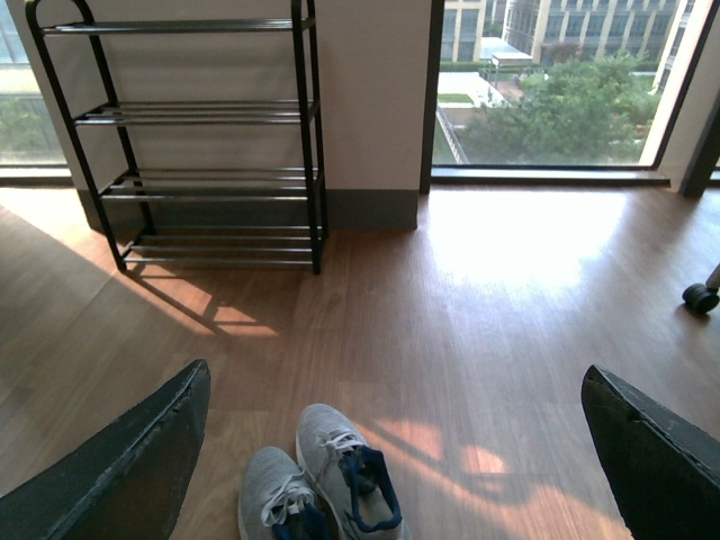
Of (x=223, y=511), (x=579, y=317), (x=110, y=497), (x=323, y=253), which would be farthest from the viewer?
(x=323, y=253)

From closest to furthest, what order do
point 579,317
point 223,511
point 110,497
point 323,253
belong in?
1. point 110,497
2. point 223,511
3. point 579,317
4. point 323,253

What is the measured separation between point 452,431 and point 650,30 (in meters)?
1.382

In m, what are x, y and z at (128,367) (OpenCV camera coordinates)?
(-0.419, 0.167, 0.806)

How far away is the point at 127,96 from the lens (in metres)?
1.054

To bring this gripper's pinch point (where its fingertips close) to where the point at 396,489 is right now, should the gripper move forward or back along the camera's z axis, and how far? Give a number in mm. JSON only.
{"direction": "forward", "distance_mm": 514}

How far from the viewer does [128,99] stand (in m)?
1.058

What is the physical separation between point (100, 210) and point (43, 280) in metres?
0.209

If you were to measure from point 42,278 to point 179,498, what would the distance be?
120.8 cm

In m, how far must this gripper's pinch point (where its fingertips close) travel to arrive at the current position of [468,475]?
0.615

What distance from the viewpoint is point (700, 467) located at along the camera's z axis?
69 millimetres

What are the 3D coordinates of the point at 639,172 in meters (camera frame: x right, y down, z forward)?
(0.974, -0.358, 1.548)

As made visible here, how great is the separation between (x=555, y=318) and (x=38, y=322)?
106.5 centimetres

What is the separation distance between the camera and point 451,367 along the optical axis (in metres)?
0.807

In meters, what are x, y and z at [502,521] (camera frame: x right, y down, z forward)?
(0.186, 0.321, 0.580)

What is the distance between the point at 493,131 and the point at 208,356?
3.903 ft

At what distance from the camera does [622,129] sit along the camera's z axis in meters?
1.493

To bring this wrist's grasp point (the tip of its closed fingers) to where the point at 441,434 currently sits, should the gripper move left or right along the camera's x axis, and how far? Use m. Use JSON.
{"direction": "right", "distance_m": 0.118}

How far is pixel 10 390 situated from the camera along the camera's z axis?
758 millimetres

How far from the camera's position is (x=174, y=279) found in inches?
41.41

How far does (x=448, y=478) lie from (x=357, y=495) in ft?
0.574

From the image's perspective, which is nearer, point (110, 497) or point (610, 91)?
point (110, 497)

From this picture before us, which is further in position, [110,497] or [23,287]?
[23,287]

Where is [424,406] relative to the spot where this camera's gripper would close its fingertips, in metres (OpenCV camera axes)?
(0.098, 0.193, 0.633)

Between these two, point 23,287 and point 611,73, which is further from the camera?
point 611,73

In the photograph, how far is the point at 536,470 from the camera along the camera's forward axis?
640 millimetres

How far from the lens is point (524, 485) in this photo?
0.621m
